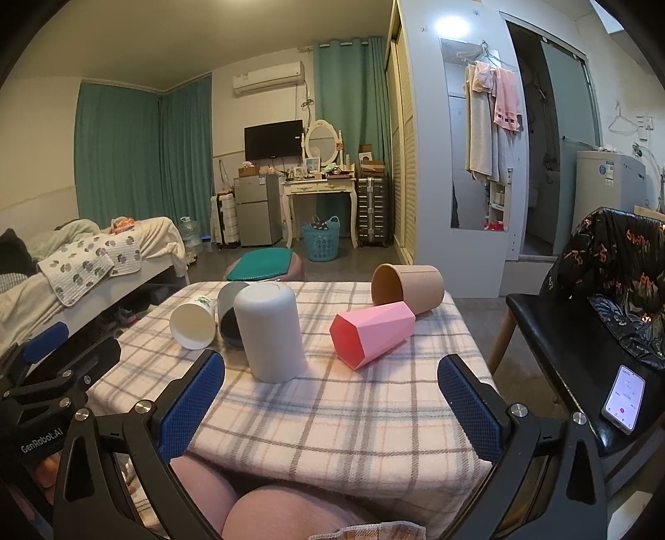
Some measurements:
What distance separates the point at 242,132 from the camera?
A: 474.1 cm
B: 846.9 cm
C: 148.6 cm
D: 265.4 cm

D

Please report the distance between the lens and the table near 353,416.
A: 99.1 cm
B: 47.1 cm
C: 22.4 cm

C

How much distance separates the camera from the point at 230,288?
A: 37.0 cm
B: 22.1 cm
C: 61.9 cm

A

From where this photo was taken, how far away is the point at 378,355?
A: 29.6 cm
B: 54.5 cm
C: 16.1 cm

A

Which one is more distant from the lens: the point at 365,396 or the point at 270,198?
A: the point at 270,198
B: the point at 365,396

A

The point at 343,330 is how far from the camera?
A: 28.7 cm
B: 13.3 cm

A

Estimate how far from the lens the point at 352,128 is.
A: 128.6 cm
B: 247.2 cm

B

